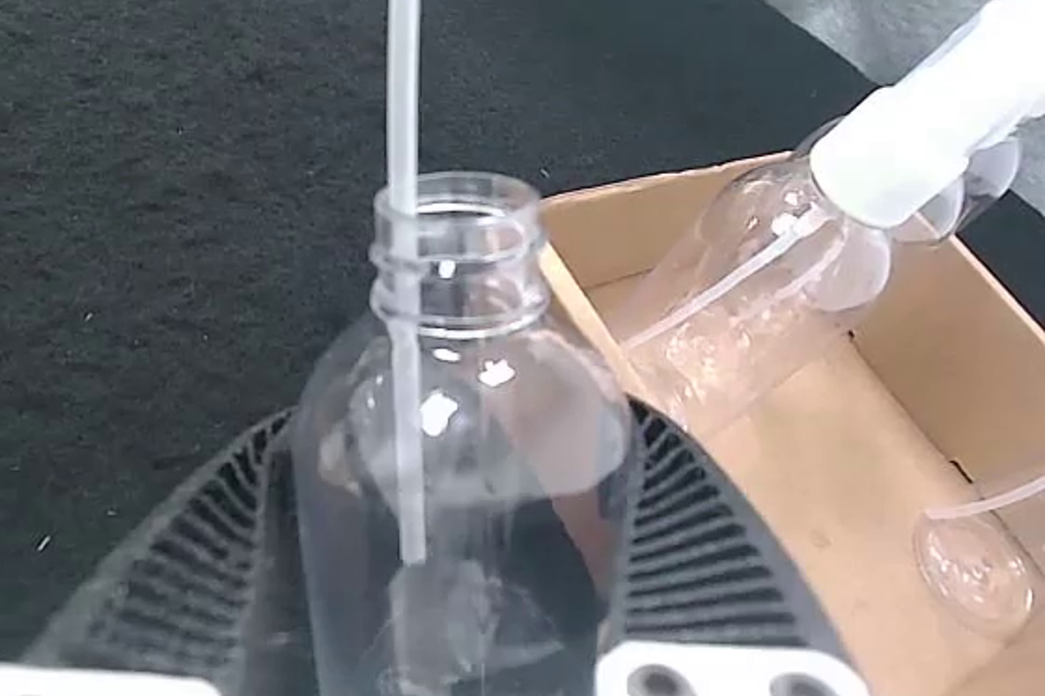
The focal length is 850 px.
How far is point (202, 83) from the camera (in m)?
0.274
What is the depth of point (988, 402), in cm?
25.5
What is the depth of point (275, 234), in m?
0.248
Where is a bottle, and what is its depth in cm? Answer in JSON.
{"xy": [467, 640], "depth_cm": 10.4}
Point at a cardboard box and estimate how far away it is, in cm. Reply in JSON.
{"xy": [922, 402], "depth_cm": 27.2}
